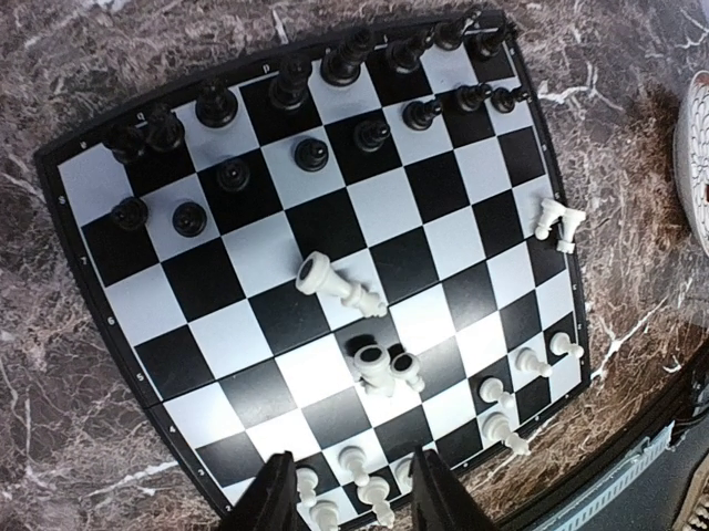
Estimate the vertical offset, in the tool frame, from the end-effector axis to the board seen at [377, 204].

1.6 inches up

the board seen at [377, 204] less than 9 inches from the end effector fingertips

yes

